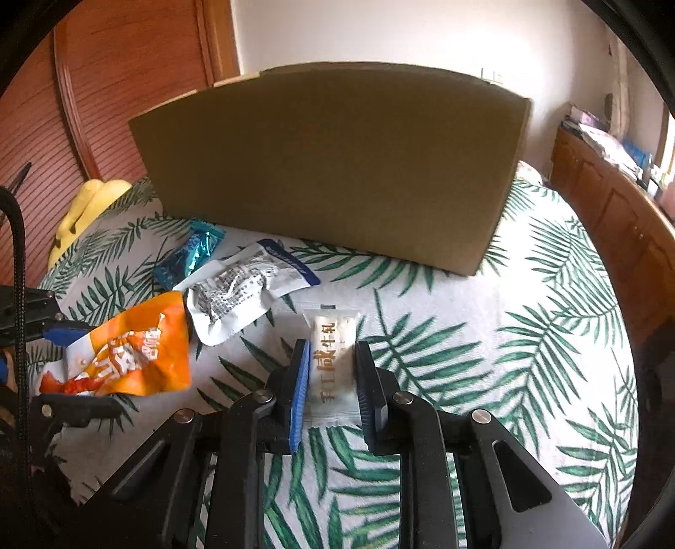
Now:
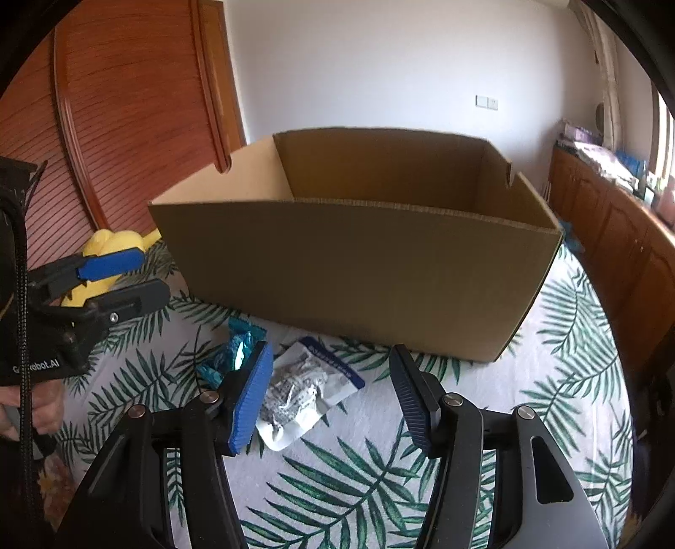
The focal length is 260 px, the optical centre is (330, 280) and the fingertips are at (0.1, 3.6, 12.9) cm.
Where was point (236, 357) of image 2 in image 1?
[190, 256]
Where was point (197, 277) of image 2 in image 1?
[168, 187]
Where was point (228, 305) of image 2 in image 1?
[197, 217]
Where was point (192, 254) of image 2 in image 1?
[166, 160]
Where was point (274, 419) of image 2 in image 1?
[211, 310]
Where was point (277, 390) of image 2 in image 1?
[221, 279]
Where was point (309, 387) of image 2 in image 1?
[254, 277]
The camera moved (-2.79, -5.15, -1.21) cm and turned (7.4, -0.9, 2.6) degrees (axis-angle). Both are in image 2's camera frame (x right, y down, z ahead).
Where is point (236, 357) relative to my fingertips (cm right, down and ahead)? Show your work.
Match in image 1: (190, 256)
Lens distortion: too large to triangulate
Depth by eye ≈ 18.9 cm
Right of the camera ≈ -7.4 cm
Down from the camera ≈ 6.1 cm
From the fingertips = (right, down, depth) − fingertips = (-7.4, 6.1, 18.9) − (0.1, 3.6, 12.9) = (-7.5, 2.5, 6.0) cm
Would closing now pinch that exact spot? no
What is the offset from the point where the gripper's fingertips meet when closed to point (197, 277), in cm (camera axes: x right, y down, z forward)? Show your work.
Match in image 1: (168, 187)
Lens distortion: too large to triangulate
Depth by eye ≈ 22.7 cm
Right of the camera ≈ -12.8 cm
Down from the camera ≈ -0.2 cm
From the fingertips = (right, down, depth) − fingertips = (-12.8, -0.2, 22.7) − (0.1, 3.6, 12.9) = (-12.9, -3.8, 9.8) cm
Would closing now pinch that exact spot? no
